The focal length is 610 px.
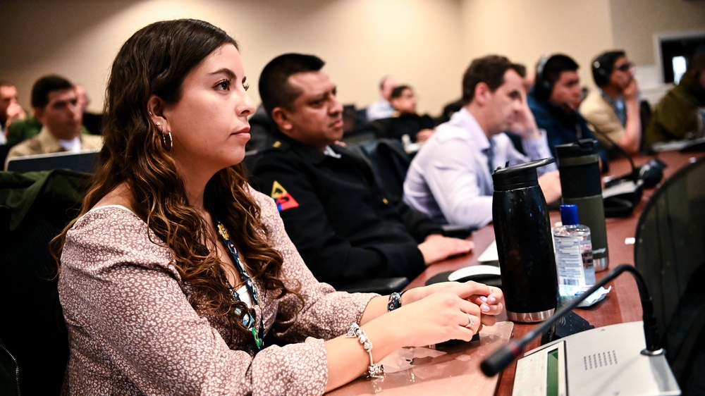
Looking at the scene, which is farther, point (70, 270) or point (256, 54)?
point (256, 54)

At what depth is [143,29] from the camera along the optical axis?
1.12 m

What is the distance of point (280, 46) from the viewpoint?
8.74 meters

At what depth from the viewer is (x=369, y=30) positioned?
9.34 m

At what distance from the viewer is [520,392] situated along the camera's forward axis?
2.54 feet

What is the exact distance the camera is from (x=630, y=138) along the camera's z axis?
4.12 m

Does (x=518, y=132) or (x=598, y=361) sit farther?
(x=518, y=132)

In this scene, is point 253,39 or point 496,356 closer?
point 496,356

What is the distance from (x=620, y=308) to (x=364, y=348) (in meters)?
0.45

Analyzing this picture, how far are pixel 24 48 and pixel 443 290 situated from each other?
8.77 m

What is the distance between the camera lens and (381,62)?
9.43m

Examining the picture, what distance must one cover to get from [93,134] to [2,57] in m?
3.73

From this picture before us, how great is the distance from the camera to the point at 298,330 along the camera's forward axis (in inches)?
49.4

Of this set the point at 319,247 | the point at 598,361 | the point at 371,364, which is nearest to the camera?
the point at 598,361

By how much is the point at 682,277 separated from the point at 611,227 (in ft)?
1.55

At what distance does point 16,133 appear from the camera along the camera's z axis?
5.08 meters

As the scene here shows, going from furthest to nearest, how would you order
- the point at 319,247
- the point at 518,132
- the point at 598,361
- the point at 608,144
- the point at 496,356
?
the point at 608,144 > the point at 518,132 > the point at 319,247 > the point at 598,361 > the point at 496,356

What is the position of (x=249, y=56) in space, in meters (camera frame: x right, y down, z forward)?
(-1.45, -1.99, 8.52)

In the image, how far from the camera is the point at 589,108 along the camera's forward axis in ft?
14.2

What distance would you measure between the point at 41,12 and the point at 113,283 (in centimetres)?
860

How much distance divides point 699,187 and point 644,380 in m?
2.36

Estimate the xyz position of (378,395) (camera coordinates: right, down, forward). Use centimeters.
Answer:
(4, 28, 85)

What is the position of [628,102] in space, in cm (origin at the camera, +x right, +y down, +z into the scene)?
(191, -66, 420)
